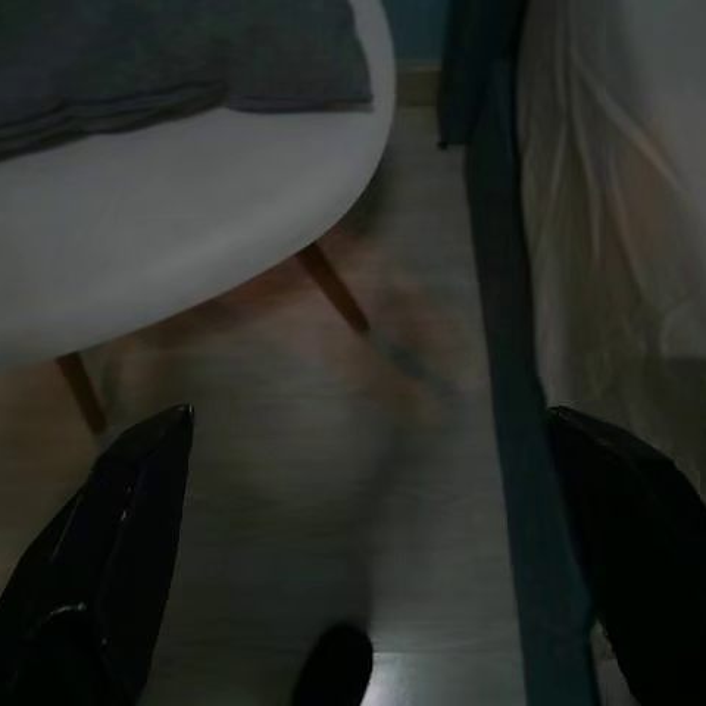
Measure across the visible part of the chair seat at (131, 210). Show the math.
True span ~ 13.0 cm
Endpoints: (100, 135), (173, 312)
Apparent span = sqrt((173 - 100)**2 + (312 - 135)**2) = 191 px
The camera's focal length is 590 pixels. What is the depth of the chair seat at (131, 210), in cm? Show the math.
Depth = focal length * true span / apparent span = 590 * 13.0 / 191 = 40.2 cm
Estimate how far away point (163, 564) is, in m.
0.087
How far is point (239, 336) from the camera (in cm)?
83.5
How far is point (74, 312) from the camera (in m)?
0.388
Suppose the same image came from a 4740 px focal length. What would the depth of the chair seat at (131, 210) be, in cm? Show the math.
Depth = focal length * true span / apparent span = 4740 * 13.0 / 191 = 322.6 cm
